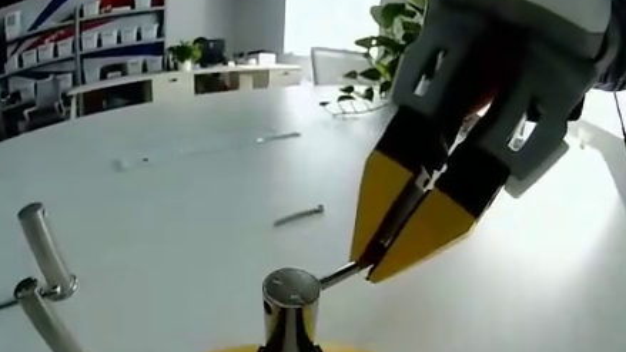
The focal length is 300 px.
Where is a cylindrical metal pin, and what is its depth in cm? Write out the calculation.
Position in the image: (288, 288)
Opposite edges: (265, 334), (314, 334)
Span in pixels = 314 − 265 = 49 px
Physical span ≈ 1.7 cm
Distance from the camera = focal length × physical span / span in pixels = 300 × 1.7 / 49 = 10.4 cm
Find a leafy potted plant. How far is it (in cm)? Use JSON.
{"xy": [399, 20], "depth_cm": 65.3}
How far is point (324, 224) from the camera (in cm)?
25.5
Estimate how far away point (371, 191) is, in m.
0.12
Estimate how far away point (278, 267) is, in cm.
20.7
